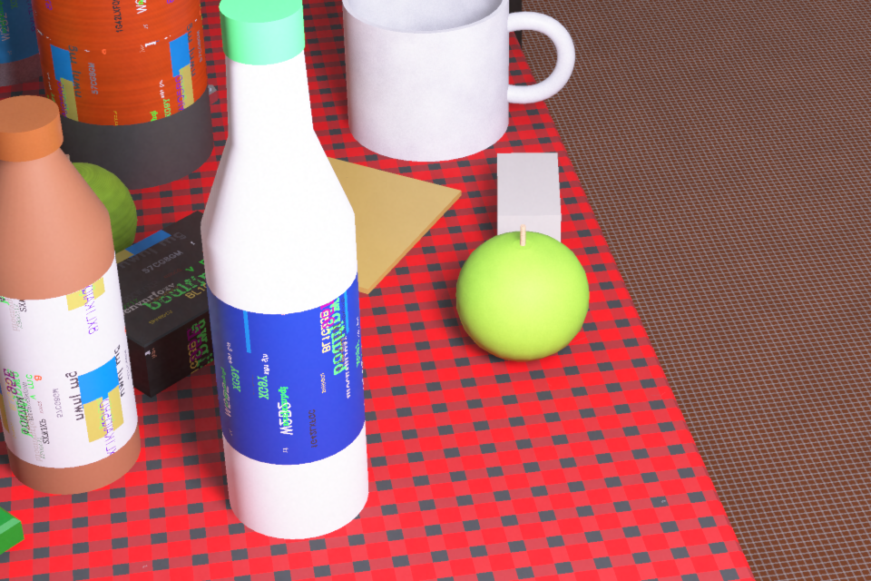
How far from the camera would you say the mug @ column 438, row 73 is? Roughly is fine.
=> It's about 102cm away.
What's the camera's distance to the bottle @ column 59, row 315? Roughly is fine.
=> 77cm.
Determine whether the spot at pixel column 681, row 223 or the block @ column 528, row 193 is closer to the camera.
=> It looks like the block @ column 528, row 193 is nearer.
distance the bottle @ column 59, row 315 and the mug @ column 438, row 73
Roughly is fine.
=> Roughly 32cm.
